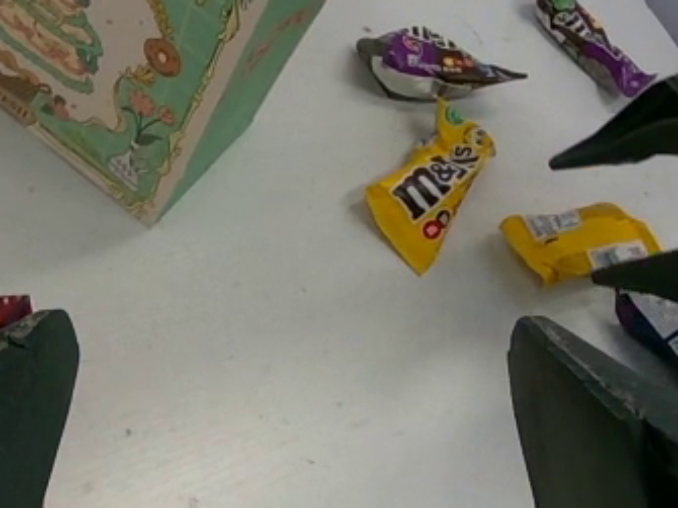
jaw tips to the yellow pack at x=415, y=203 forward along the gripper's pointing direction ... 25.3 cm.
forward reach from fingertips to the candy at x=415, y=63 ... 36.1 cm.
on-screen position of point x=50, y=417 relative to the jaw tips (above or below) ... Below.
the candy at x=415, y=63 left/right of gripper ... Right.
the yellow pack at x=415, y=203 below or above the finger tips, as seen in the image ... Above.
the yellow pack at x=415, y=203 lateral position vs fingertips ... Right by 6.6 cm.
